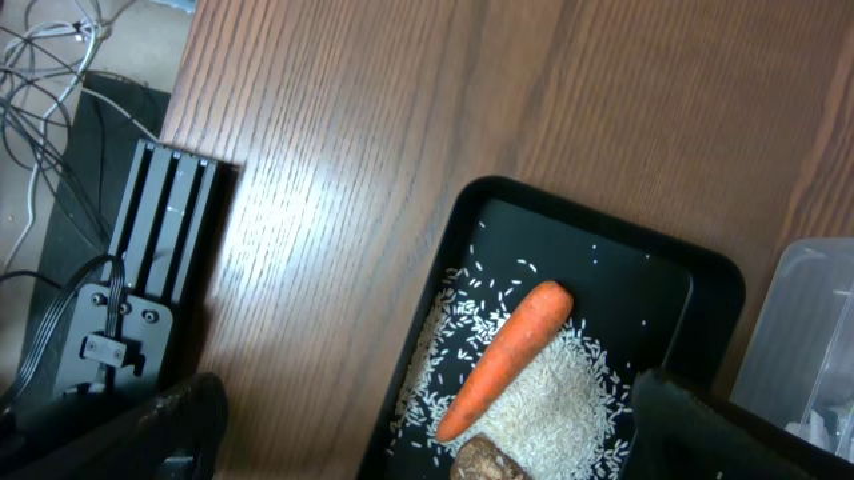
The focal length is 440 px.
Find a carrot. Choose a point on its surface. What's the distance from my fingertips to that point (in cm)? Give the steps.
Where the fingertips would meet: at (426, 394), depth ~ 9.5 cm
Carrot: at (529, 331), depth ~ 28.1 cm
Forward = object depth - fingertip depth = 28.1 - 9.5 = 18.6 cm
Right of the fingertips ~ 6.5 cm
Down from the fingertips ~ 2.5 cm
Distance = sqrt(forward**2 + right**2 + down**2) = sqrt(18.6**2 + 6.5**2 + 2.5**2) = 19.9 cm
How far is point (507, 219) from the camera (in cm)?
30.2
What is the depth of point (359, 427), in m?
0.32
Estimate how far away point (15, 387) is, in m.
0.27
